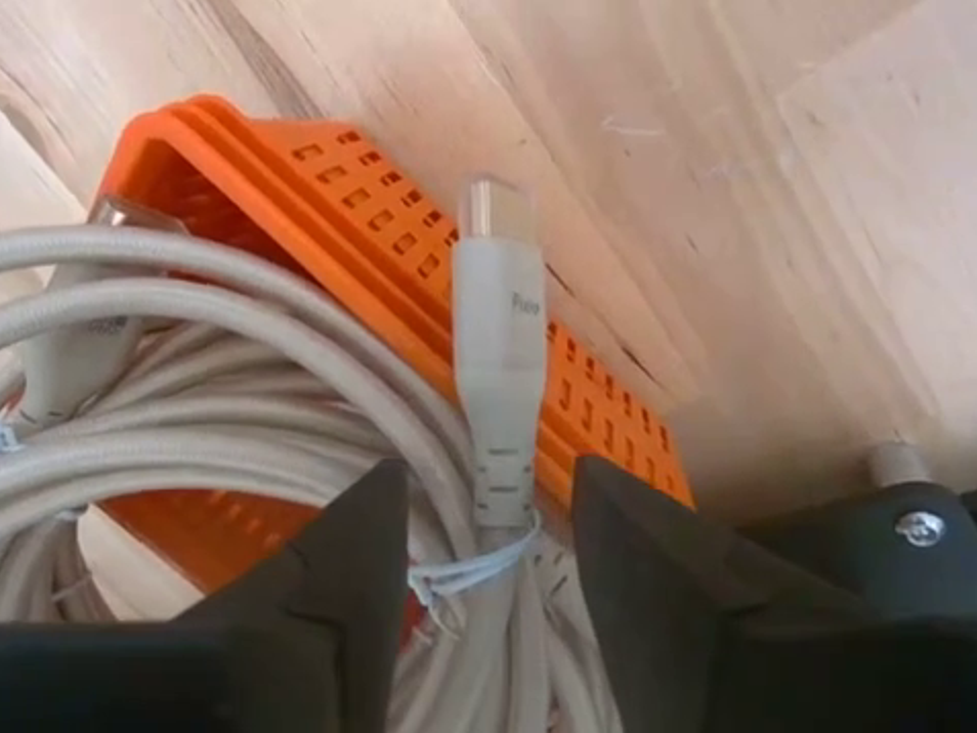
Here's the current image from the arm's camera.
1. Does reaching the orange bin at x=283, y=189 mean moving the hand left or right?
Left.
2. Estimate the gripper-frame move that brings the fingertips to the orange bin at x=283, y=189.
3.6 cm left; 4.5 cm up; 2.2 cm forward.
